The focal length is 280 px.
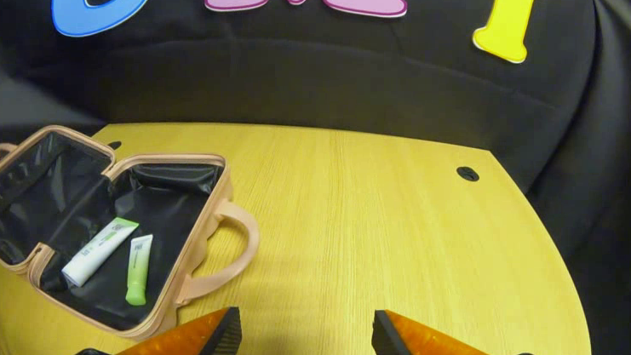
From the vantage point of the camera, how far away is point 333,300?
0.29 m

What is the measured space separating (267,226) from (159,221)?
0.17 meters

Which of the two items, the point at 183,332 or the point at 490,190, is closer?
the point at 183,332

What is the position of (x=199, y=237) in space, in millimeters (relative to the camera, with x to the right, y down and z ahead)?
(-133, 76, 287)

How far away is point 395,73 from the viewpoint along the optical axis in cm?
51.1

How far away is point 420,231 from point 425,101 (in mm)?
338

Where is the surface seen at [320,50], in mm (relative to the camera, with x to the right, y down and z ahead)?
(12, -278, 475)

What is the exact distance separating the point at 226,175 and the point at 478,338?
42.8cm

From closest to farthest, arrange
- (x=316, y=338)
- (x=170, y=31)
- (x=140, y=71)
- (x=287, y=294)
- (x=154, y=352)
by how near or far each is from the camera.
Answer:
1. (x=154, y=352)
2. (x=316, y=338)
3. (x=287, y=294)
4. (x=170, y=31)
5. (x=140, y=71)

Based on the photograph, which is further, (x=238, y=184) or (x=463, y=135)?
(x=463, y=135)

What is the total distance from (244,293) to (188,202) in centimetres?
19.8

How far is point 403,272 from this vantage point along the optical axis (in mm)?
335

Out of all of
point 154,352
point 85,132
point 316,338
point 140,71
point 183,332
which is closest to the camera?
point 154,352

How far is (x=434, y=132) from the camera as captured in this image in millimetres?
625

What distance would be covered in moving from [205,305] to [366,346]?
0.632 ft

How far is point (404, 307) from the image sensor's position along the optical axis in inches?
11.33

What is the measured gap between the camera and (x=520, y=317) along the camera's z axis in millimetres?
258

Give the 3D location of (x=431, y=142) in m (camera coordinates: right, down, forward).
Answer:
(0.299, -0.107, 0.660)

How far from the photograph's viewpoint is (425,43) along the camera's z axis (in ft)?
1.48

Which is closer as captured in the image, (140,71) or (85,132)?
(140,71)

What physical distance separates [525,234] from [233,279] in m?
0.52

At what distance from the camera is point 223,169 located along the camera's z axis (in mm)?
396

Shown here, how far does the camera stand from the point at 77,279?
0.742 ft
